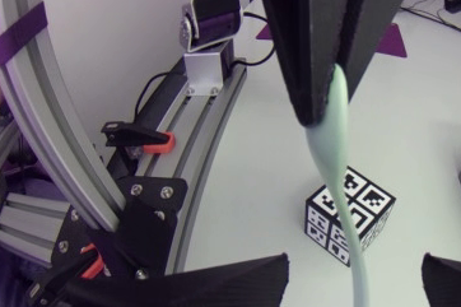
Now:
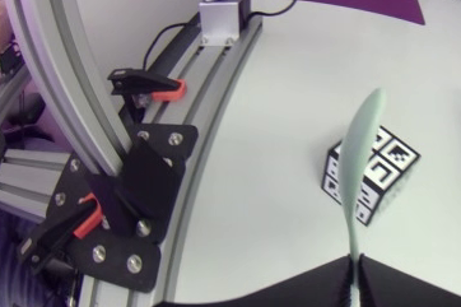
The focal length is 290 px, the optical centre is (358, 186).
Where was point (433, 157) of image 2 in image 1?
[411, 196]
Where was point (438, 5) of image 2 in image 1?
[421, 34]
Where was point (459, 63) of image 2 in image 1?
[440, 94]
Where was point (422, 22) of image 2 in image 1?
[404, 54]
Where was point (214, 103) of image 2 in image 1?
[201, 155]
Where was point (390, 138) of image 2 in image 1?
[365, 183]
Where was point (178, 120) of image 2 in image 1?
[169, 173]
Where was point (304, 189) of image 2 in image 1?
[288, 234]
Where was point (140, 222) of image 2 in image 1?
[138, 271]
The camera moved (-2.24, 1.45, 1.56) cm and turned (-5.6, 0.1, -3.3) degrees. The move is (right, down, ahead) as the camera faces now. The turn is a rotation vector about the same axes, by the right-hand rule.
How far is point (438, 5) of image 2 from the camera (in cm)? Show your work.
In image 1: (421, 34)
Lens distortion: too large to triangulate
Estimated depth ≈ 68.7 cm
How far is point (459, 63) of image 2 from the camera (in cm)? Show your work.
In image 1: (440, 94)
Lens distortion: too large to triangulate
Estimated depth ≈ 50.1 cm
